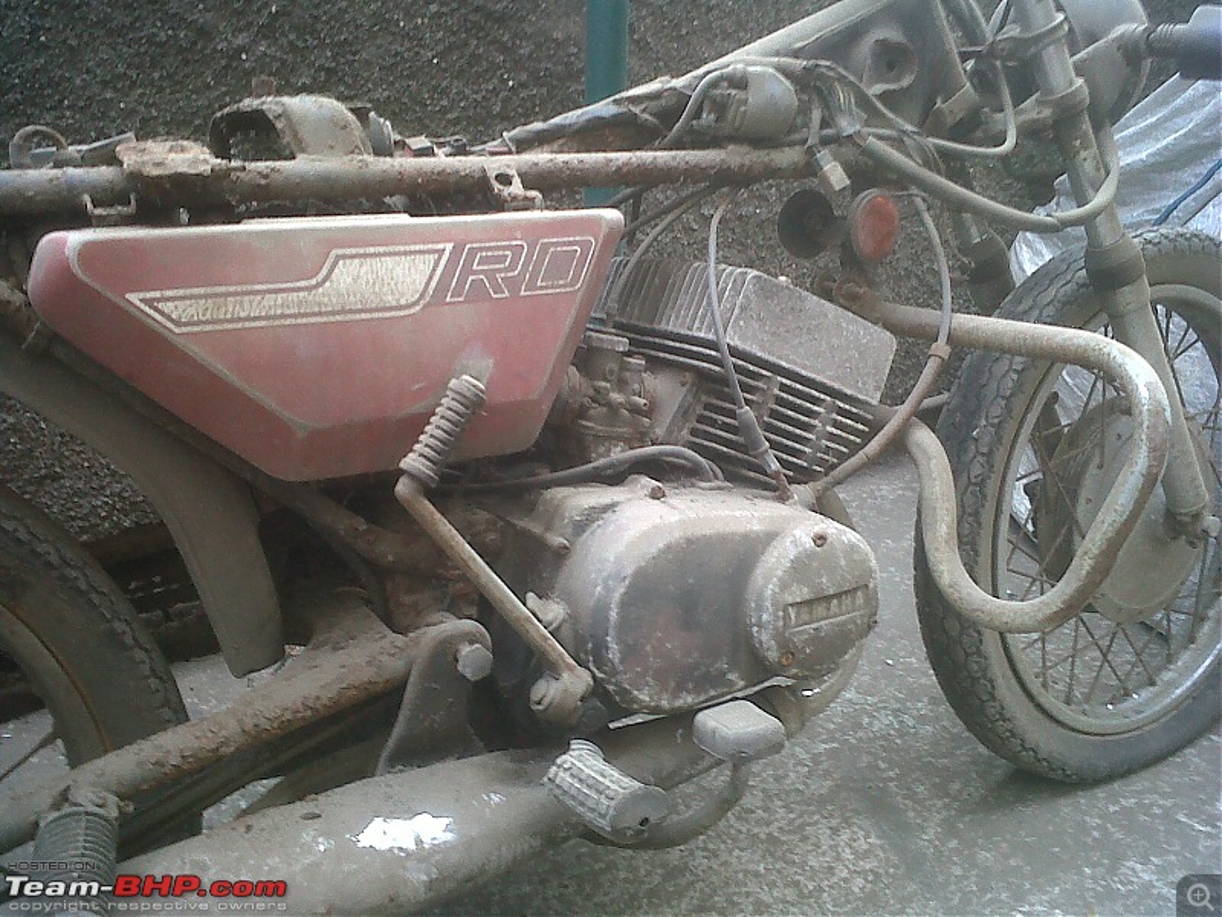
**Question:** Distance, the motorcycle engine at pixel (698, 541) to the engine casing at pixel (691, 587), in centimetres?
**Answer:** 4 cm

**Question:** Could you estimate how far the kick start lever is from the camera, in centimetres?
**Answer:** 125 cm

**Question:** Give me the range from the camera to the spot at pixel (385, 306). Measure in centimetres.
**Answer:** 121 cm

**Question:** From the camera, how far is the engine casing, in centimetres?
**Answer:** 129 cm

